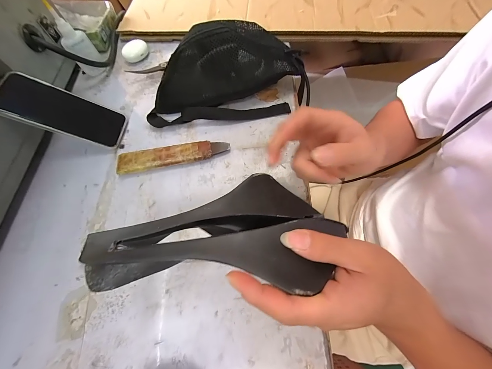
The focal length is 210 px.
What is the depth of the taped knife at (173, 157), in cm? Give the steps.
Edge pixels: (116, 164), (230, 146)
Physical size across the line of sight ≈ 19.6 cm
Apparent size = √((230 − 116)² + (164 − 146)²) = 115 px
Depth = focal length × physical size / apparent size = 210 × 19.6 / 115 = 35.8 cm
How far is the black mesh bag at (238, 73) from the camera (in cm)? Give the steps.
Edge pixels: (147, 113), (310, 100)
Physical size across the line of sight ≈ 28.5 cm
Apparent size = √((310 − 147)² + (113 − 100)²) = 164 px
Depth = focal length × physical size / apparent size = 210 × 28.5 / 164 = 36.5 cm
